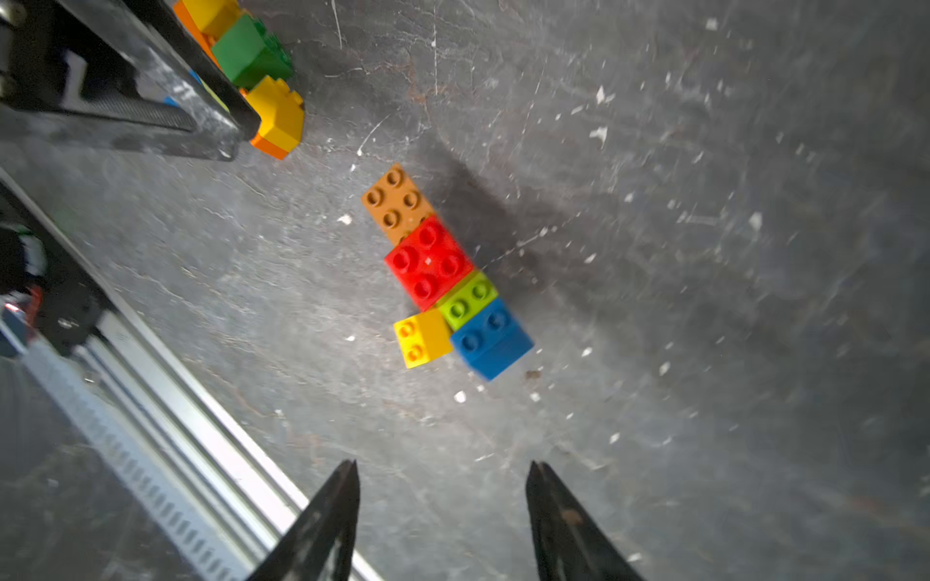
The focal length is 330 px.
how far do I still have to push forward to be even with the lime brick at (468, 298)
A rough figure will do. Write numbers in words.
eight centimetres
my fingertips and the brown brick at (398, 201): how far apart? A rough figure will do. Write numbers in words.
fourteen centimetres
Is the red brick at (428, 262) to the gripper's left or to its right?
left
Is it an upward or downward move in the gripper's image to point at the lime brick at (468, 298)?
up
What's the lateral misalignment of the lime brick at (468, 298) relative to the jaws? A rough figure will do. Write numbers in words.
one centimetre to the right
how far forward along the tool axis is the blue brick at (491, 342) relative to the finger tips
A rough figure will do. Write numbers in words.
seven centimetres
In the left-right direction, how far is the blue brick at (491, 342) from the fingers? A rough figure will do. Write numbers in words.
two centimetres to the right
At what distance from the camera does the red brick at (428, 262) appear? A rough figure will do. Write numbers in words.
sixteen centimetres
